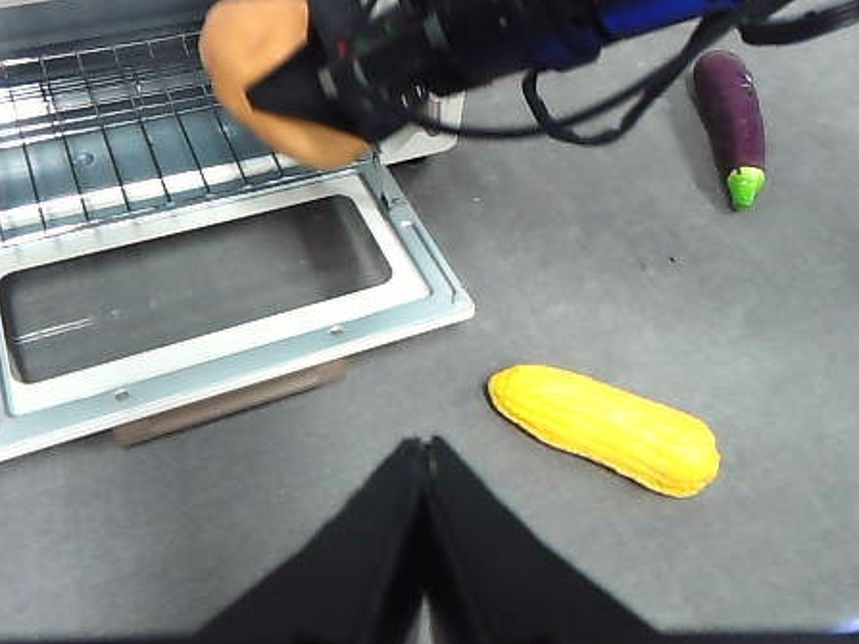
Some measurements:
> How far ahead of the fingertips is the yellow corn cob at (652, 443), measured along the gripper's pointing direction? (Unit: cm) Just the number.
31.5
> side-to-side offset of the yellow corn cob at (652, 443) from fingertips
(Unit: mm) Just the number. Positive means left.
-125
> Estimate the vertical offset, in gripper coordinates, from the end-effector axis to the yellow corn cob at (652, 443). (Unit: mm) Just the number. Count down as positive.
176
